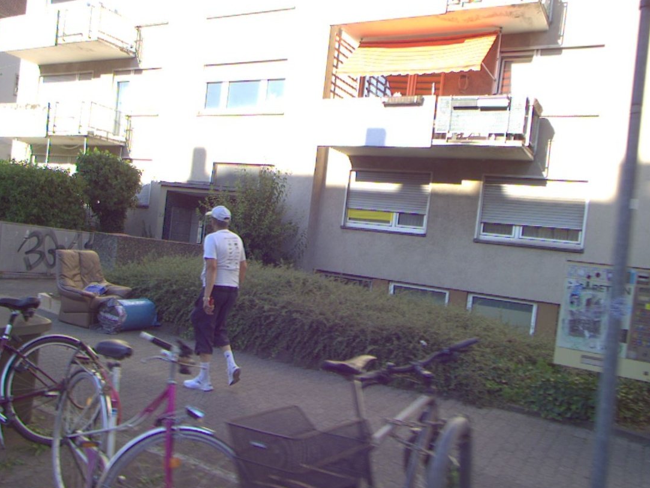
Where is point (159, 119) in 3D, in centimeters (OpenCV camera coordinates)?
(-511, -367, 1817)

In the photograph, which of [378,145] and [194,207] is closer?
[378,145]

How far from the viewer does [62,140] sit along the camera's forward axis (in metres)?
19.0

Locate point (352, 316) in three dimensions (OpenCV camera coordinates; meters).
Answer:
(0.34, 0.88, 7.54)

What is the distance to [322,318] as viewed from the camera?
7282mm

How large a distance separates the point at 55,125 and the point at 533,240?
16.3 meters

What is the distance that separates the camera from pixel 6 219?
46.9 ft

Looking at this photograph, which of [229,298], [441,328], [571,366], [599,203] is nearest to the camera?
[229,298]

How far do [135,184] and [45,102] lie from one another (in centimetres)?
719

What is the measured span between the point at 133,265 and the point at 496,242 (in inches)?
319

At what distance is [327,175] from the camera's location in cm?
1580

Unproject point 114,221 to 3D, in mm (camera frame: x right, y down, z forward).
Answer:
(-6005, -612, 16701)

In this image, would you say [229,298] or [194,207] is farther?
[194,207]

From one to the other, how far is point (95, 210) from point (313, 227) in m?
6.39

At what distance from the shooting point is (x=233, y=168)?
16.9m

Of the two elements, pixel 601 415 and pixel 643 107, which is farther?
pixel 601 415

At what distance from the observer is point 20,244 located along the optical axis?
12.8 metres

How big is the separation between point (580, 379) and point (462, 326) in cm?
180

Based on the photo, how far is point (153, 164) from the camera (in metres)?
18.2

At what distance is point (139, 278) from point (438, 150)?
23.8ft

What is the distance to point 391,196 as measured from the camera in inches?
591

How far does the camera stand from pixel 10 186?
14235 millimetres

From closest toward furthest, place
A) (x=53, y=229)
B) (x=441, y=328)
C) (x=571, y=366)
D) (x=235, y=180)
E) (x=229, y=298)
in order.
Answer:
1. (x=229, y=298)
2. (x=571, y=366)
3. (x=441, y=328)
4. (x=53, y=229)
5. (x=235, y=180)
